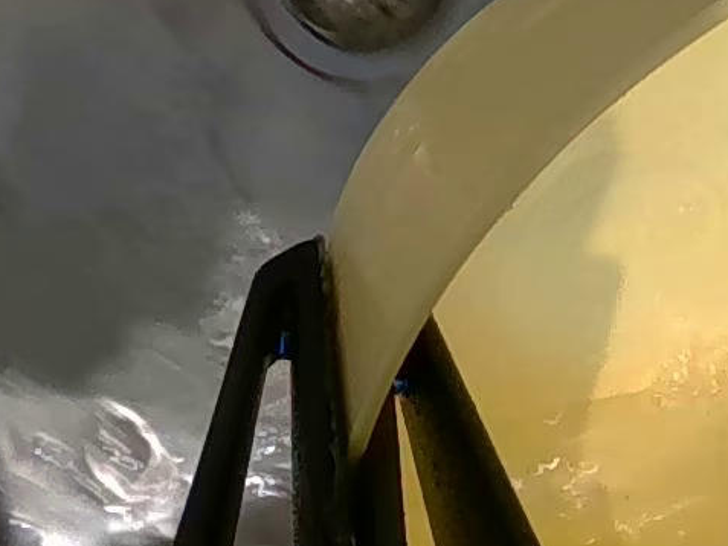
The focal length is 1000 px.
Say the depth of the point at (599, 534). It's roughly 6.6in from the lens.
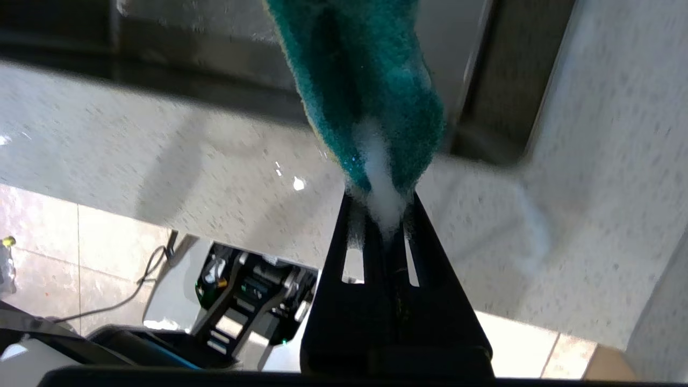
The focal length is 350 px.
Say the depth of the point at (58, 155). It's roughly 10.6in from the lens.
